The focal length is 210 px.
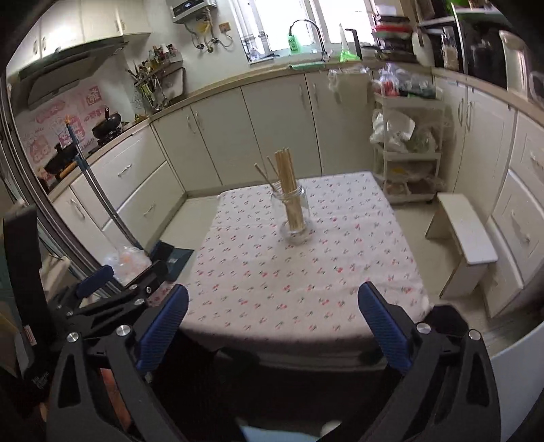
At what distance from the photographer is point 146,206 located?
1.247m

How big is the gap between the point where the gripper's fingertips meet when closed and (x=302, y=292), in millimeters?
279

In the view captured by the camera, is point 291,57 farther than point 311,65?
Yes

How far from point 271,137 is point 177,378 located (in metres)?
1.262

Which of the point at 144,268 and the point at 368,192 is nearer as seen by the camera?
the point at 368,192

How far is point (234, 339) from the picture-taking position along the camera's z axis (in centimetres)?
34.8

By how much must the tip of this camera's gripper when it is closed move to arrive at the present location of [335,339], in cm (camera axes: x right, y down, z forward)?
(10.2, 14.8, 17.3)

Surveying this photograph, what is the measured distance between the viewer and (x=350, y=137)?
108.4 cm

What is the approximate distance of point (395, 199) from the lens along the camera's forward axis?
103.6 centimetres

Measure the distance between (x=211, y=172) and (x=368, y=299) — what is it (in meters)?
1.540

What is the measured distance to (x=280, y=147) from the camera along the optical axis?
4.102 feet

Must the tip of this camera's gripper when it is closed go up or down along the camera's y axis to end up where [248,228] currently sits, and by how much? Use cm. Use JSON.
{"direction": "up", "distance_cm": 3.4}

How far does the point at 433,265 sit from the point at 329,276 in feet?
2.346

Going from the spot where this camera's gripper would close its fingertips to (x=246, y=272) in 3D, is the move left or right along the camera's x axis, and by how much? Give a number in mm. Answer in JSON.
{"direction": "left", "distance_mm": 61}

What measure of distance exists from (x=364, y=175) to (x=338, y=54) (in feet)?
3.918

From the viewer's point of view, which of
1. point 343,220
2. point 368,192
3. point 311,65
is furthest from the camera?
point 311,65

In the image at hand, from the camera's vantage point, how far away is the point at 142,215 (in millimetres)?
1219

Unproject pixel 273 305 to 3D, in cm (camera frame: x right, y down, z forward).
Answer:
(-0.1, 14.7, 38.1)

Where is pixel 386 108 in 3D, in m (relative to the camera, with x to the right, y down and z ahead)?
(0.510, -0.541, 0.732)

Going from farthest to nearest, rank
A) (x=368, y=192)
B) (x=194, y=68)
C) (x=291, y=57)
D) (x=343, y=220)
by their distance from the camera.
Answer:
(x=194, y=68)
(x=291, y=57)
(x=368, y=192)
(x=343, y=220)

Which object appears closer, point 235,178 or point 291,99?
point 291,99

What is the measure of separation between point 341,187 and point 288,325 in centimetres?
43.0

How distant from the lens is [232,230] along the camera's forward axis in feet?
1.893

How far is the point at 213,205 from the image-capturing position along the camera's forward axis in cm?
152.2

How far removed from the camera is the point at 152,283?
0.469ft

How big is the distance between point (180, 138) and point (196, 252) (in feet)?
2.696

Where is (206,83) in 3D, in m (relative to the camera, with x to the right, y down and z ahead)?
(-0.581, -1.246, 1.423)
